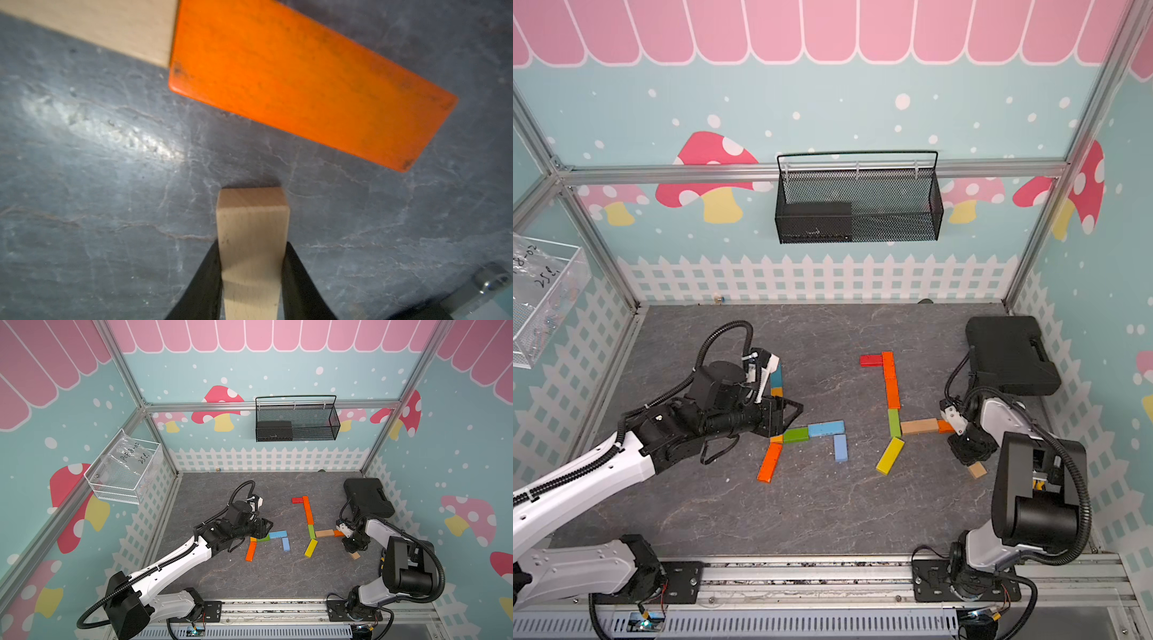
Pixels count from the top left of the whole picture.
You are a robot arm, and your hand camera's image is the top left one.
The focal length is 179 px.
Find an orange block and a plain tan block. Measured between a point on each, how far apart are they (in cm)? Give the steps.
Orange block: at (305, 83), depth ≈ 5.5 cm
Plain tan block: at (252, 216), depth ≈ 7.4 cm
Gap in the image plane ≈ 4.7 cm
Depth gap = 7.4 - 5.5 = 1.9 cm
Distance = √(gap in the image plane² + depth gap²) = √(4.7² + 1.9²) = 5.1 cm
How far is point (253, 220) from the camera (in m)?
0.07
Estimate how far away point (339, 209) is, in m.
0.09
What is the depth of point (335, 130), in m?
0.06
